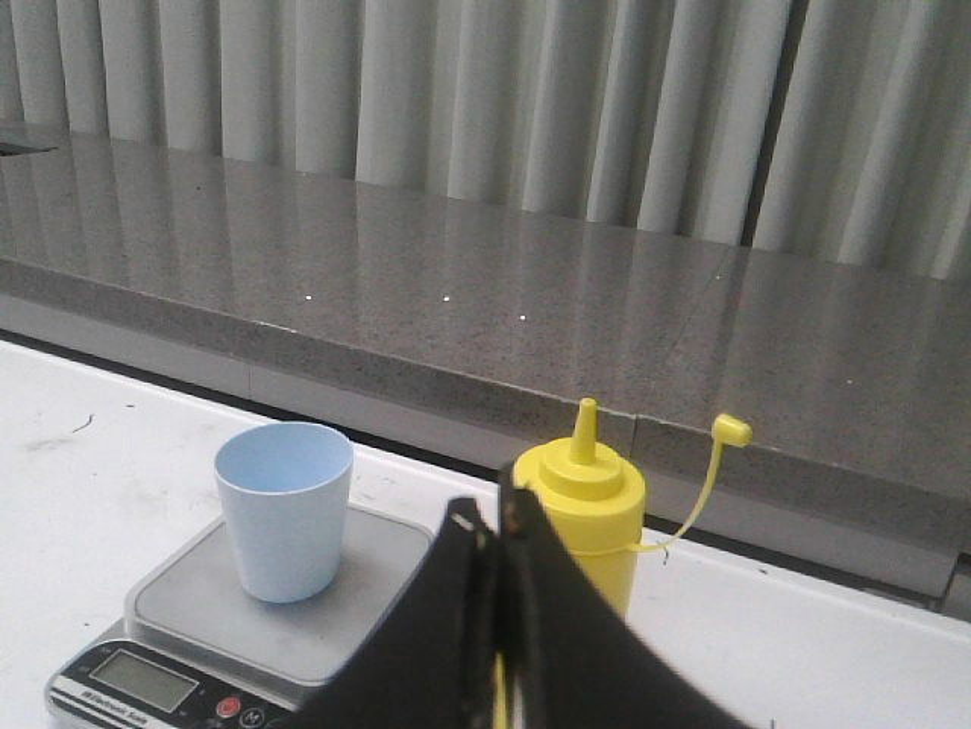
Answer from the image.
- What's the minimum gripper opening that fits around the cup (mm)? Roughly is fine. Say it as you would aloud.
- sixty-four millimetres
